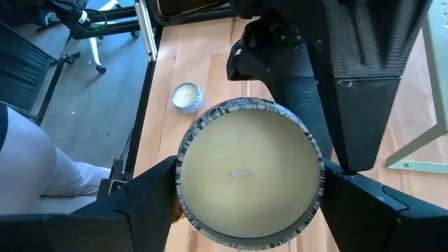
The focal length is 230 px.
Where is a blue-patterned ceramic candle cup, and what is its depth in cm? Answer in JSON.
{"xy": [249, 164], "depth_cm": 9.5}
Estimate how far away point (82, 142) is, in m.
1.58
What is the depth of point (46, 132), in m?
1.69
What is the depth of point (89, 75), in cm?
178.6
